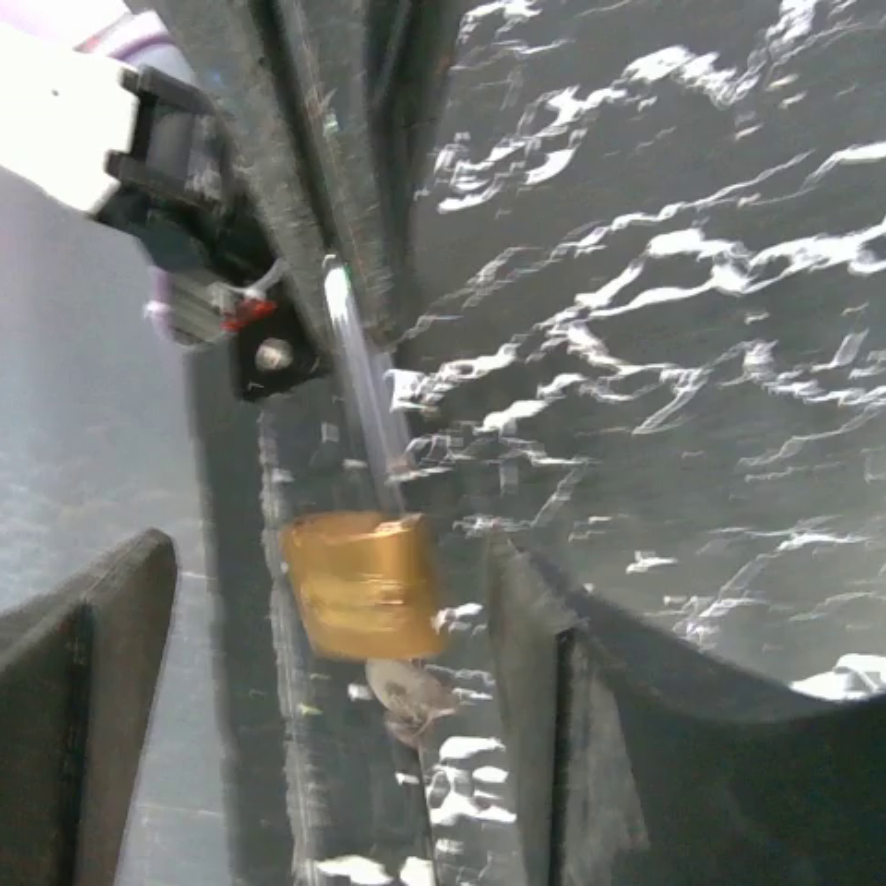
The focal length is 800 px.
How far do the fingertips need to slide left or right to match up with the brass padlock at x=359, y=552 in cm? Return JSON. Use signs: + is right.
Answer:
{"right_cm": 0.6}
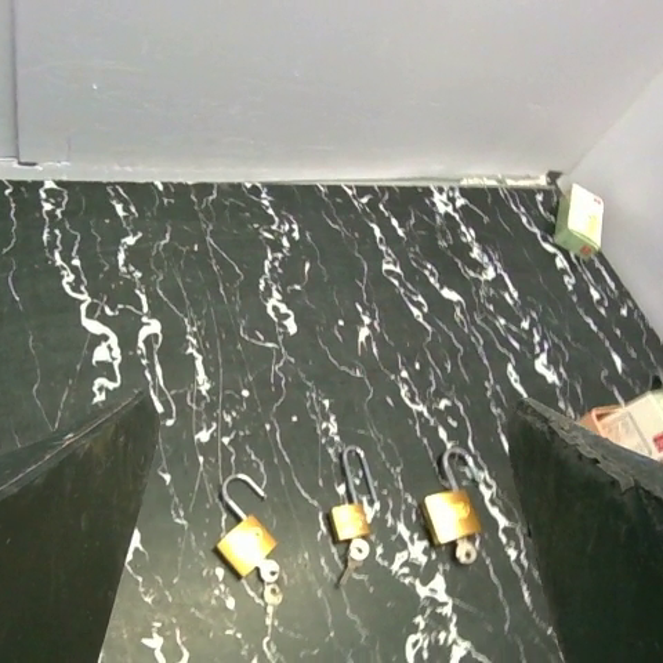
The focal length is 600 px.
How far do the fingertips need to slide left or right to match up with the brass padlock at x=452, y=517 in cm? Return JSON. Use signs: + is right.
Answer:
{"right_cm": 10.3}
